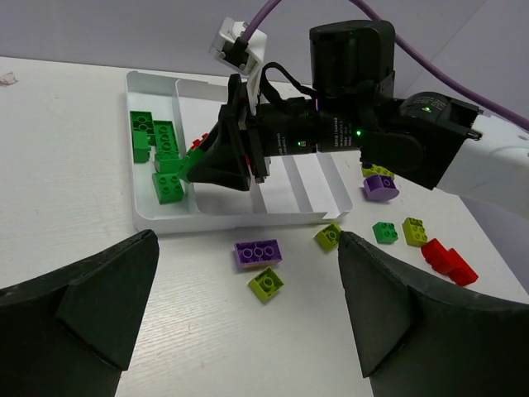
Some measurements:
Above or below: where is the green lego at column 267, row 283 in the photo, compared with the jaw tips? The green lego at column 267, row 283 appears below the jaw tips in the photo.
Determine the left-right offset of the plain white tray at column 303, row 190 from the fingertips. 8 cm to the right or so.
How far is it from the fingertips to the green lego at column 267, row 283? That's about 30 cm.
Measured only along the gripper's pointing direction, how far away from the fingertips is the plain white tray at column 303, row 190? 27 cm or so.
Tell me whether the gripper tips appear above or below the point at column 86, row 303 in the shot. In the shot, the gripper tips are above the point at column 86, row 303.
